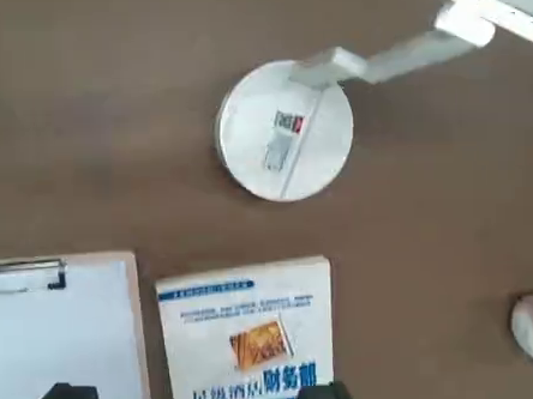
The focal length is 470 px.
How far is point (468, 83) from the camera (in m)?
0.44
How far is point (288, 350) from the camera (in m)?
0.47
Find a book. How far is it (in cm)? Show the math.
Pixel: (249, 374)
Opposite edges: (171, 384), (333, 359)
Span in the image = √((333 - 171)² + (384 - 359)²) = 164 px
Physical span ≈ 17.0 cm
Depth = focal length × physical span / span in the image = 470 × 17.0 / 164 = 48.7 cm
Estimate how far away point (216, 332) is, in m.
0.46
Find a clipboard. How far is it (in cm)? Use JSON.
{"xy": [23, 374], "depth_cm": 44.5}
